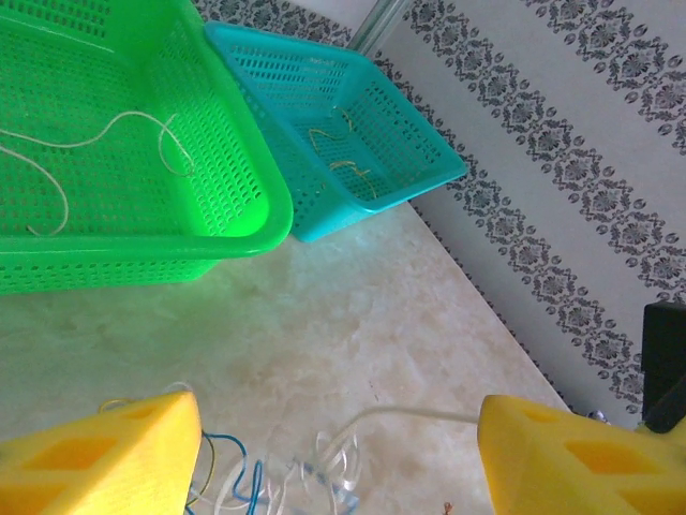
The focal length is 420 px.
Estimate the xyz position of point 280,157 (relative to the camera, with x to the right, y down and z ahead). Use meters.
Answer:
(-0.054, -0.101, 0.409)

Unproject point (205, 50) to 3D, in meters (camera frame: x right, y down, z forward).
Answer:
(-0.126, -0.203, 0.404)

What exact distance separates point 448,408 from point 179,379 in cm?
28.7

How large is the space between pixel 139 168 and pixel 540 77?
569 millimetres

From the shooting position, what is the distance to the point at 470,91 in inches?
27.01

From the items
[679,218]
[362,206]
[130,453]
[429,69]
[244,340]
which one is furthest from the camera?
[429,69]

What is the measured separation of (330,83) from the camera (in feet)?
2.130

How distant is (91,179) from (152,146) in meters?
0.083

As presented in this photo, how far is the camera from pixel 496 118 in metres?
0.667

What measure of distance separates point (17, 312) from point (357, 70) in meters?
0.577

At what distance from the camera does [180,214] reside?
0.386 meters

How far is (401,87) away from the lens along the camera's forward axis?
29.83 inches

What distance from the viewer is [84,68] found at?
1.394 feet

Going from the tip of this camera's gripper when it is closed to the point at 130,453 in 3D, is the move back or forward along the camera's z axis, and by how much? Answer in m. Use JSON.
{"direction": "back", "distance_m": 0.028}

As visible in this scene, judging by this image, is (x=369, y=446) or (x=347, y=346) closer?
(x=369, y=446)

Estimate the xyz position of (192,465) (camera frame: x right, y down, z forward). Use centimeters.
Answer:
(-3.2, 4.5, 9.2)

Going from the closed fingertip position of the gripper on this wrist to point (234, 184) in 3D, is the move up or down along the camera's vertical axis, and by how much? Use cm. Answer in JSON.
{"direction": "up", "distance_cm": 10.0}

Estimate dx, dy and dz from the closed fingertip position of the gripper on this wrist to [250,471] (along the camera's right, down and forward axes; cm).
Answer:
(-6.0, 11.1, 19.6)

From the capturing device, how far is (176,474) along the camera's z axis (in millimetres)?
83

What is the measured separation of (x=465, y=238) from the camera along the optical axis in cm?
73.5

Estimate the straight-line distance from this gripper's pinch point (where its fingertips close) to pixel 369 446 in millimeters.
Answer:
296

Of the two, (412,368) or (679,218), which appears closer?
(412,368)

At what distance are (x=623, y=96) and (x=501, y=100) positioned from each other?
16.3 cm

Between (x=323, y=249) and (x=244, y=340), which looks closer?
(x=244, y=340)

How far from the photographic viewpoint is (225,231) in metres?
0.362

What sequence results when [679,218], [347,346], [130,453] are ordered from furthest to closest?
[679,218], [347,346], [130,453]

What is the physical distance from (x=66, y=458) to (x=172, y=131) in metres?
0.408
